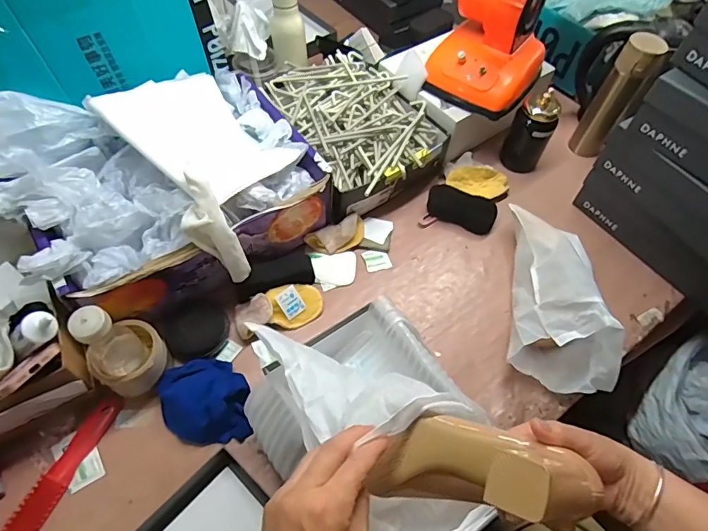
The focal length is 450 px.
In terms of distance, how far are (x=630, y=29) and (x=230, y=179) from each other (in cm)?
77.7

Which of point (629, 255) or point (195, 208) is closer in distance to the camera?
point (195, 208)

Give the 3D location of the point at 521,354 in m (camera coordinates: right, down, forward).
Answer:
(0.251, 0.134, 0.673)

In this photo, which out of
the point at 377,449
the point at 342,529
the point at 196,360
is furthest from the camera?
the point at 196,360

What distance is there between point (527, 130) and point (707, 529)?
0.670 meters

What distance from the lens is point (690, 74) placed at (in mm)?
613

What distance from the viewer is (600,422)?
882 mm

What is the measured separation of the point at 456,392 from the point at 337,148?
45.7 cm

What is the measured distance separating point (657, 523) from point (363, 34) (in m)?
0.999

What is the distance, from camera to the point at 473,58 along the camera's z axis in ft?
2.660

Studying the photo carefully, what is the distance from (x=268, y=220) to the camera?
2.235 feet

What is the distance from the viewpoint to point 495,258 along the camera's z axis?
2.583 ft

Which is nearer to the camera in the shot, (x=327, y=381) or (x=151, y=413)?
(x=327, y=381)

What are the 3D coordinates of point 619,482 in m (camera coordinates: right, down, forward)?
(0.228, 0.186, 0.385)

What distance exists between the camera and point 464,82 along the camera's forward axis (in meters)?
0.815

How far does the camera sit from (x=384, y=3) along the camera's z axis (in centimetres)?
106.7

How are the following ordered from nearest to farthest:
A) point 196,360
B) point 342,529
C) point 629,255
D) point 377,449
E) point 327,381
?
point 342,529 → point 377,449 → point 327,381 → point 196,360 → point 629,255

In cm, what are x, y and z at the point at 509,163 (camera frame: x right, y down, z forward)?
(31.9, -21.0, 92.0)

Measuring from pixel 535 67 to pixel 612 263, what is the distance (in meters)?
0.393

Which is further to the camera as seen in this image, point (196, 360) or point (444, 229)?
point (444, 229)

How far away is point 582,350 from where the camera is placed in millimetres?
681

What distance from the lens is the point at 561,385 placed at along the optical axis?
64.3cm

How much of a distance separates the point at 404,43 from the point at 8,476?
1.130m
